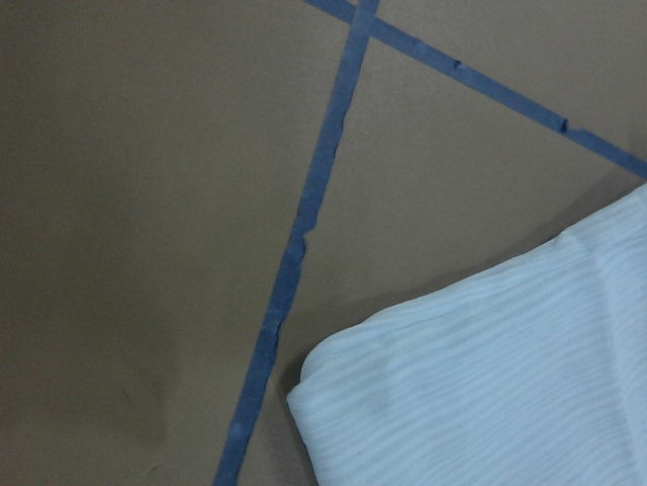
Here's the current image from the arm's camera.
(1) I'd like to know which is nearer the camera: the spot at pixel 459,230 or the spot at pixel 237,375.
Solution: the spot at pixel 237,375
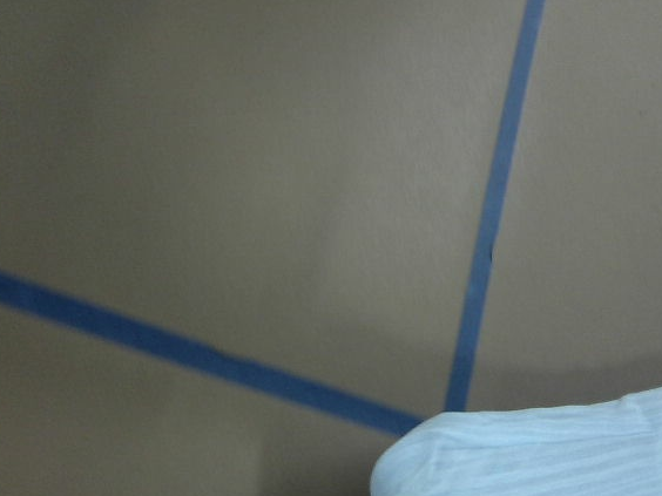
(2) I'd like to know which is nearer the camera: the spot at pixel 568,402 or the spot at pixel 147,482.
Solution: the spot at pixel 147,482
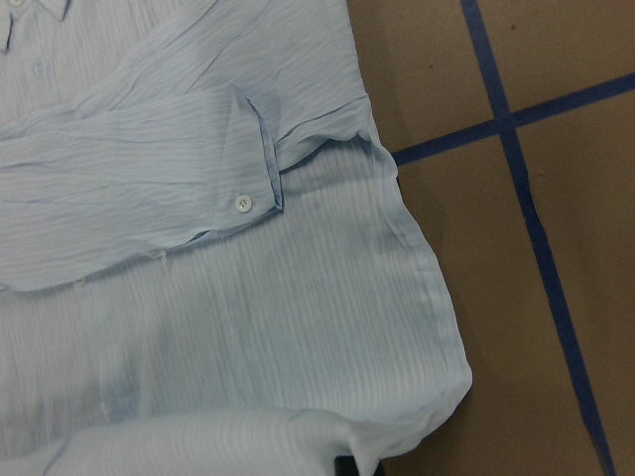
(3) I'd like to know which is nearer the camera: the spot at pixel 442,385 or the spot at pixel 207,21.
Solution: the spot at pixel 442,385
